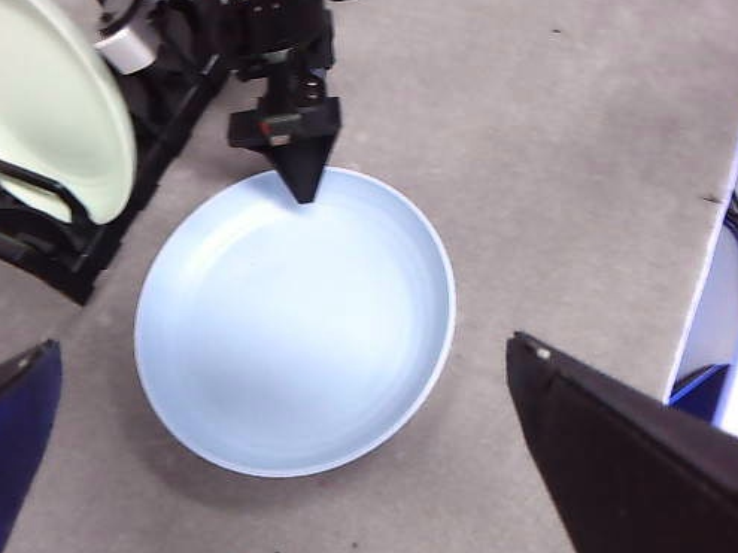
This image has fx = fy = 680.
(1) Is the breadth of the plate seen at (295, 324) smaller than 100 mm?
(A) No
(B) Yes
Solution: A
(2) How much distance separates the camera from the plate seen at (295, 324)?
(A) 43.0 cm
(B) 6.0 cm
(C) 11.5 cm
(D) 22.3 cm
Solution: A
